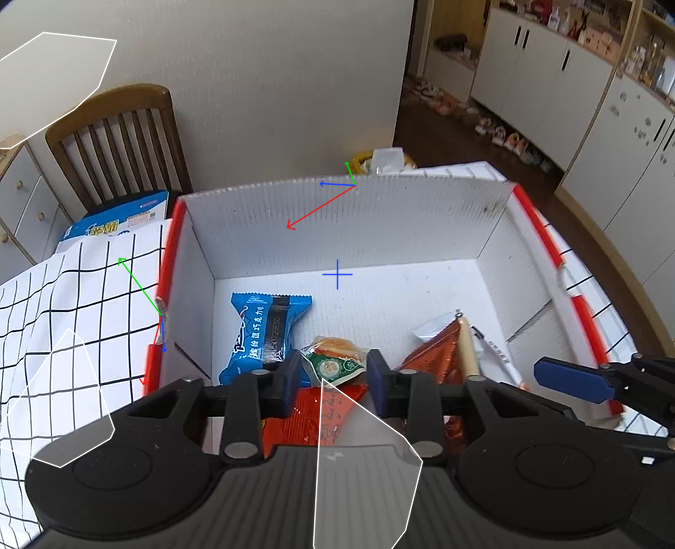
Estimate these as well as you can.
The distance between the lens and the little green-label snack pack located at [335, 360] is 20.4 centimeters.
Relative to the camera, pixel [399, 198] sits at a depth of 23.6 centimeters.
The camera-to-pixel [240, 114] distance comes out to 84.6 centimeters.
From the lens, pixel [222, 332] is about 25.8 centimeters away.
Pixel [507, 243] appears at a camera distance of 25.1 centimeters.
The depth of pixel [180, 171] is 77.9 centimeters.
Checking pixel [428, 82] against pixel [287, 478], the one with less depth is pixel [287, 478].
